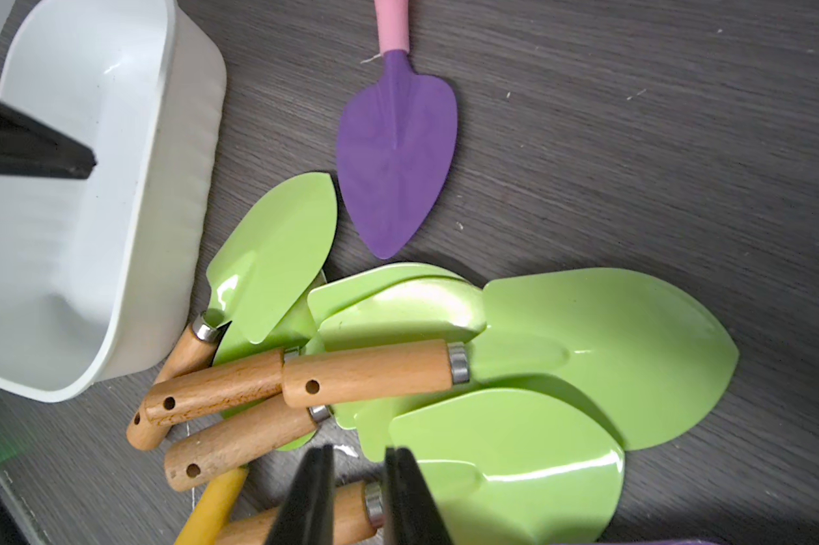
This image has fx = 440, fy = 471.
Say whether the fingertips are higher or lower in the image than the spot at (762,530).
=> Higher.
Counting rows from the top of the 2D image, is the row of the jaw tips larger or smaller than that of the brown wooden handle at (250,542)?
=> Smaller.
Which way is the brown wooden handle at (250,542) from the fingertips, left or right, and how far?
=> 1.9 cm left.
